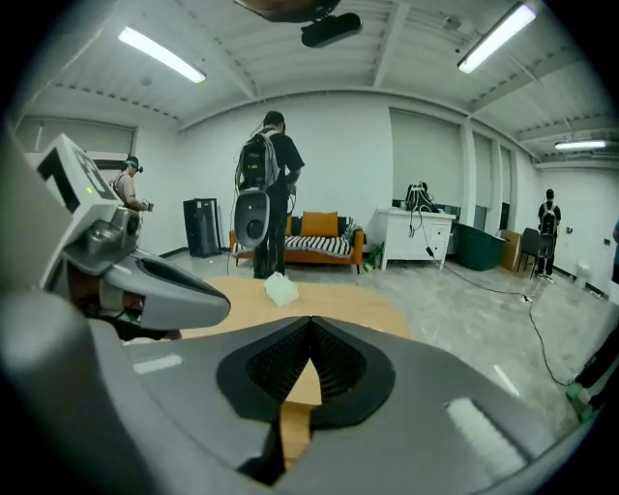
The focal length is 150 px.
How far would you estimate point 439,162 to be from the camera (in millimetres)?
1805

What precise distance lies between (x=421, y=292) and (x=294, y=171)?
167.5 cm

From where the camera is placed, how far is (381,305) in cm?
52.1

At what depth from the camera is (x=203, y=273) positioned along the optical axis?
5.647 feet

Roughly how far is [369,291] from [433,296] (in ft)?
3.717

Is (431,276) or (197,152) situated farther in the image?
(197,152)

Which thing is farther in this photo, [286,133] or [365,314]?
[286,133]

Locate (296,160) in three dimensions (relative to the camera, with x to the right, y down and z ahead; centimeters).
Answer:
(-13.3, -70.5, 110.3)

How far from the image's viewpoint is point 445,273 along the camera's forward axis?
156.8 cm

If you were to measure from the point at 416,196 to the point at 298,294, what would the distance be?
1.878 m

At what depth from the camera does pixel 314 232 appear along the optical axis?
1.990 metres

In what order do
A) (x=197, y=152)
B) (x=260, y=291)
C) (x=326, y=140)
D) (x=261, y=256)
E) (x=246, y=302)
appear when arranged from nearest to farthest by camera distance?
1. (x=246, y=302)
2. (x=260, y=291)
3. (x=261, y=256)
4. (x=326, y=140)
5. (x=197, y=152)

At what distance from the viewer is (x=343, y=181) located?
200.3cm

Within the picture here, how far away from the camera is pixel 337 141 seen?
1.864 meters

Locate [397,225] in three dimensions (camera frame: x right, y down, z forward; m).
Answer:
(1.028, -0.252, 1.616)

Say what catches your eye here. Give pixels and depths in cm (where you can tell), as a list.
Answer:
- white cabinet (420,238): 160.5 cm
- backpack (255,162)
- orange sofa (318,242): 173.6 cm

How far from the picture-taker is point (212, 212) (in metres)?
2.306

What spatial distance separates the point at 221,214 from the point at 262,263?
1703 mm
